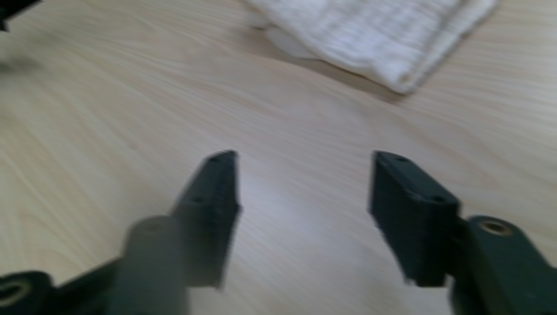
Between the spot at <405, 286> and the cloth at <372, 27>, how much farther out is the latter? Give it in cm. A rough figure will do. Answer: 7
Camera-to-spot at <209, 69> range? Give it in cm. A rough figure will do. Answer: 25
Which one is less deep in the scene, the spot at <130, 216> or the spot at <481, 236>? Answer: spot at <481, 236>
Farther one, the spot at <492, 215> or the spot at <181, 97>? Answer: spot at <181, 97>
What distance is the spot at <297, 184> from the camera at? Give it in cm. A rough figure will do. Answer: 17
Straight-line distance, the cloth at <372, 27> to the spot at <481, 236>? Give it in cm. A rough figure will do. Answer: 17
